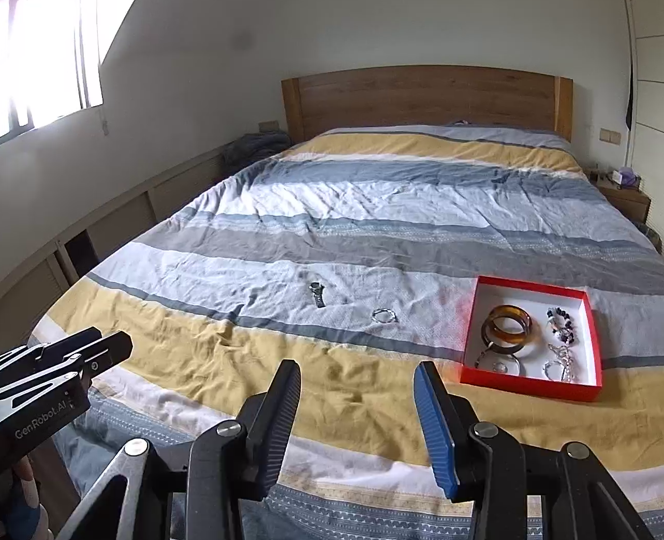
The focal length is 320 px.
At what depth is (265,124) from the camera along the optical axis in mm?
2142

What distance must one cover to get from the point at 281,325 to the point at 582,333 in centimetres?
50.7

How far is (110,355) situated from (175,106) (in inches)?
76.92

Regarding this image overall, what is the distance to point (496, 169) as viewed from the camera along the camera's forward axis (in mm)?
1184

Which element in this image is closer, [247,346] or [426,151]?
[247,346]

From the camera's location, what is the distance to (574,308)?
0.43m

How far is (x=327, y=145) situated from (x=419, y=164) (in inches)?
21.82

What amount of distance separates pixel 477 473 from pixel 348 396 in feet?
1.14

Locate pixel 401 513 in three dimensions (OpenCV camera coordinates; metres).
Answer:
(0.064, 0.241, 0.244)

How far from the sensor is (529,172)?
115.2 cm

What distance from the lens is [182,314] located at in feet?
1.91

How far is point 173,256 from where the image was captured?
807 millimetres

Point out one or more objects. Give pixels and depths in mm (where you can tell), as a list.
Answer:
- nightstand [627, 196]
- wristwatch [318, 293]: 589 mm
- bead bracelet [561, 323]
- window [14, 64]
- red tray [527, 382]: 325 mm
- silver bracelet [384, 316]

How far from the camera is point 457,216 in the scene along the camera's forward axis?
813mm

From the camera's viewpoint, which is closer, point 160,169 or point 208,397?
point 208,397

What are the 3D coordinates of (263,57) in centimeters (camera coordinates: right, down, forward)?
(-50.9, -149.9, 185.5)

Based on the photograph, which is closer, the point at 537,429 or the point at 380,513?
the point at 380,513

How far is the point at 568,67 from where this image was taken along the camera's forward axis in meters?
1.23
